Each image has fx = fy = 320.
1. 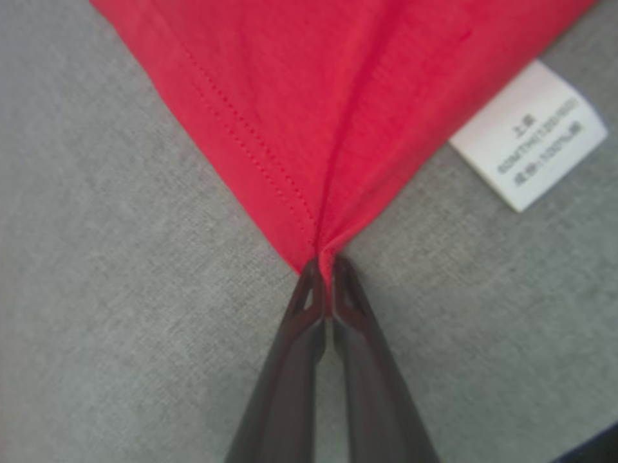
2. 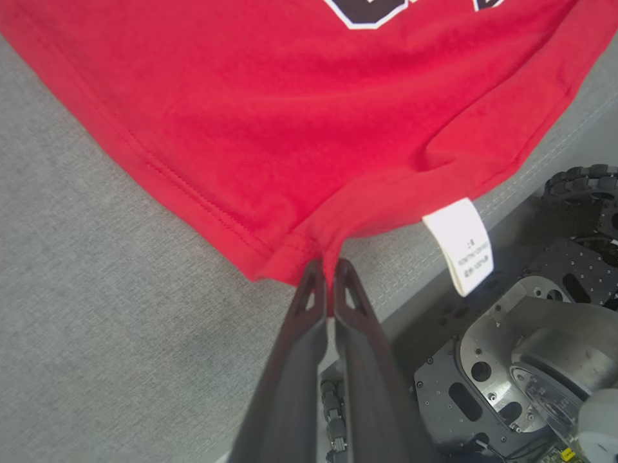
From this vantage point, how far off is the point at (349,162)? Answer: 6.6 inches
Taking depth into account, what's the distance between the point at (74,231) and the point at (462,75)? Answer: 8.8 inches
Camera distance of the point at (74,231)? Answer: 6.4 inches
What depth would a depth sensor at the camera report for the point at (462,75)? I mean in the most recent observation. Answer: 7.0 inches
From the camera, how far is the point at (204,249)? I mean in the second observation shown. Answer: 6.7 inches
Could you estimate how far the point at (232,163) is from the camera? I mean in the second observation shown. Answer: 6.3 inches
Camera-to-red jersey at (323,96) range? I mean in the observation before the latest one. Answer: 3.4 inches
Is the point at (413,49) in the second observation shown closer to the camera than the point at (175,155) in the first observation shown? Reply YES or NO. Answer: NO
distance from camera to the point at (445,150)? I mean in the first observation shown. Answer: 3.1 inches
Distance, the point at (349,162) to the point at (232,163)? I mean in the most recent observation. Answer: 2.3 inches
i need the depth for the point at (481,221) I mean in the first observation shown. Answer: 3.1 inches
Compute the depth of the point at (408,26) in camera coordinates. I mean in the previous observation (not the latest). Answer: 3.0 inches
